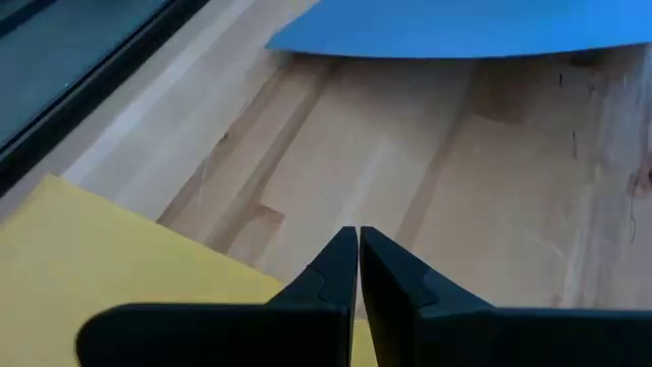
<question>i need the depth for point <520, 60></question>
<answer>28.8 cm</answer>
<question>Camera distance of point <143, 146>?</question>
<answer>28.6 cm</answer>
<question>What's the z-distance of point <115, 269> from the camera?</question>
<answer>23.0 cm</answer>
